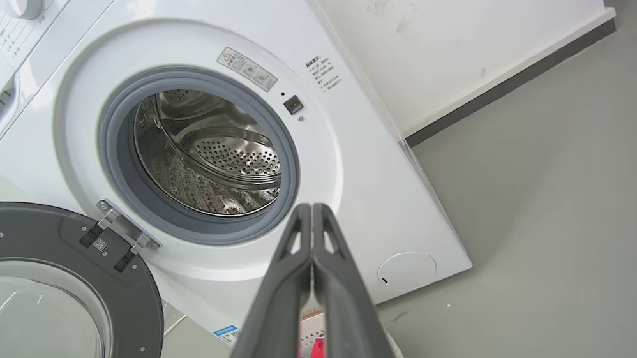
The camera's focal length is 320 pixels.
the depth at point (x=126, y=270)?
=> 564 millimetres
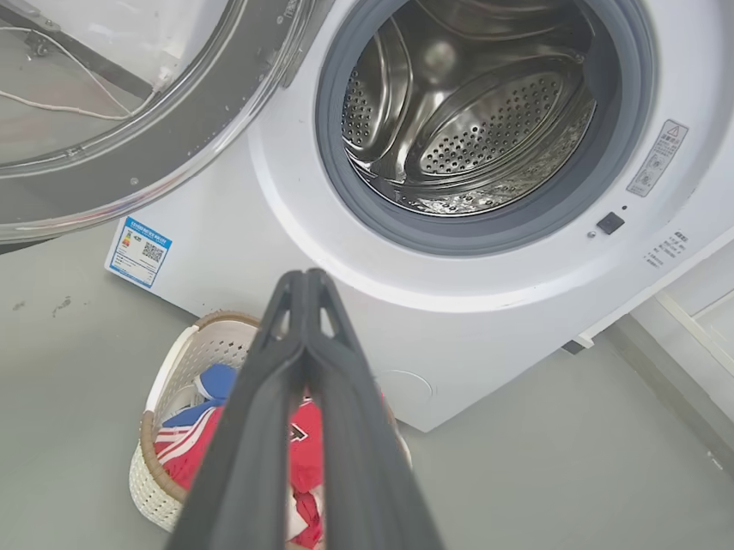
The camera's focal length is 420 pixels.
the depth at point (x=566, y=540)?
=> 842 millimetres
